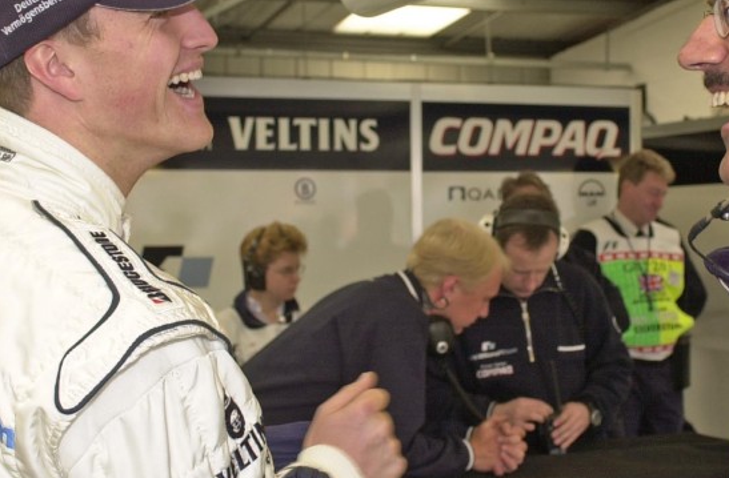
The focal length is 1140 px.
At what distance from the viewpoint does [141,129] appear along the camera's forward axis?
4.17 feet

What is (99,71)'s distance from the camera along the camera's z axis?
1.25 meters

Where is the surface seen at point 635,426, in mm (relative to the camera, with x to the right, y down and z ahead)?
(1103, 769, 4580)

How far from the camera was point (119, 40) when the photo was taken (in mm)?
1252

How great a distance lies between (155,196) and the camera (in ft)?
16.8

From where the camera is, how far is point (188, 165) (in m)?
5.15

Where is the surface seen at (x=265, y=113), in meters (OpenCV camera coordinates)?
(-0.44, -0.57, 5.22)

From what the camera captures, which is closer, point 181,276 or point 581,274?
point 581,274

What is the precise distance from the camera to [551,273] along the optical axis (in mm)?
3823

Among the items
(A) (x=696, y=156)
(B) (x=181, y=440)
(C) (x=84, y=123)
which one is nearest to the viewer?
(B) (x=181, y=440)

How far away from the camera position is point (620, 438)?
341 cm

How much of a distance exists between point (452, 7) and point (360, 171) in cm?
478

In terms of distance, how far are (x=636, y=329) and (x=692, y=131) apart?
58.4 inches

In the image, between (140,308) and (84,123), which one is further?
(84,123)

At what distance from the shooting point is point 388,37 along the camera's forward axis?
1436 centimetres

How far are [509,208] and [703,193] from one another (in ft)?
8.16

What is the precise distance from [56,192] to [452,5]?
840 cm

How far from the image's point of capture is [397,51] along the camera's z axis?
14.5 metres

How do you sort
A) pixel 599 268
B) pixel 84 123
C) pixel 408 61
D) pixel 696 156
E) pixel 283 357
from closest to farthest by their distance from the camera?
1. pixel 84 123
2. pixel 283 357
3. pixel 599 268
4. pixel 696 156
5. pixel 408 61

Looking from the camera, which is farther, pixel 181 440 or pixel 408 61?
pixel 408 61

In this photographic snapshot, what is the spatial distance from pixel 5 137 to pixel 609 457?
6.85ft

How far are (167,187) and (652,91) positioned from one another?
8.62 meters

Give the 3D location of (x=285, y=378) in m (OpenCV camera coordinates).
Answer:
(-0.18, 0.33, 2.76)
